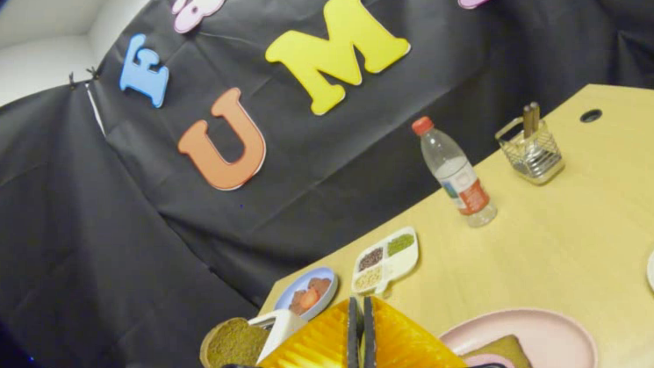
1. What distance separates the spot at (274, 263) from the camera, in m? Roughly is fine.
Roughly 0.98 m from the viewpoint.
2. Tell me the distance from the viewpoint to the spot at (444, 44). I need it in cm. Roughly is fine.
Around 68 cm.
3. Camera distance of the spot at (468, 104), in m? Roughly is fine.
Roughly 0.73 m from the viewpoint.
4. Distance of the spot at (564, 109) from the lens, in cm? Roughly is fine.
I'd estimate 55 cm.
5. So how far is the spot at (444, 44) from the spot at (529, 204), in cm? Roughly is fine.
Roughly 58 cm in a straight line.
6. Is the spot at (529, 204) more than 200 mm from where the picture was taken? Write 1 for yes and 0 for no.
1
